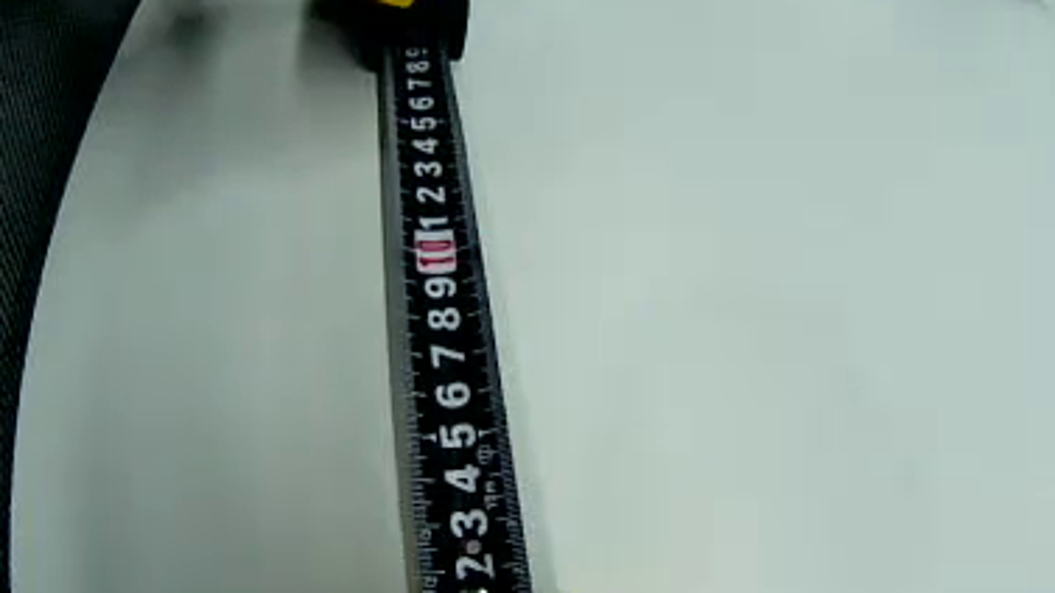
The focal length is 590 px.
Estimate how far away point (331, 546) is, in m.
0.136
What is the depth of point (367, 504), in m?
0.140
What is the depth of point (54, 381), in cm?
15.9
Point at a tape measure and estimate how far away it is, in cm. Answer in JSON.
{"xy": [460, 488], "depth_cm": 12.7}
